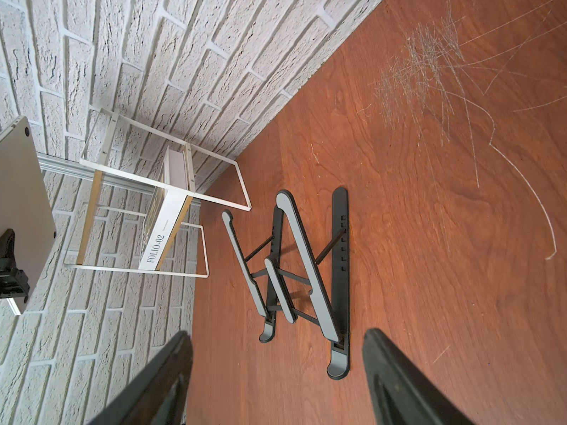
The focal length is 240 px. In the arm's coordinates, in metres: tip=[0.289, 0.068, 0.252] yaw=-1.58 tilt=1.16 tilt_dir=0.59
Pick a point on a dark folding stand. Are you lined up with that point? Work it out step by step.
Dark folding stand: at (332, 320)
Going straight down, the gripper lands at: (479, 328)
Gap right in the image ≈ -0.153 m
Gap up in the image ≈ 0.004 m
Image right, in the arm's axes = (cos(yaw), sin(yaw)) = (cos(-1.58), sin(-1.58)) = (-0.009, -1.000)
Image up, in the arm's axes = (-sin(yaw), cos(yaw)) = (1.000, -0.009)
Move = gap right · image right + gap up · image up = -0.153 · (-0.009, -1.000) + 0.004 · (1.000, -0.009) = (0.005, 0.153) m
Goal = tip + move = (0.289, 0.068) + (0.005, 0.153) = (0.294, 0.221) m
Length of the move = √(0.005² + 0.153²) = 0.153 m
Lined up (within 0.02 m)? 0.153 ≥ 0.02, so no
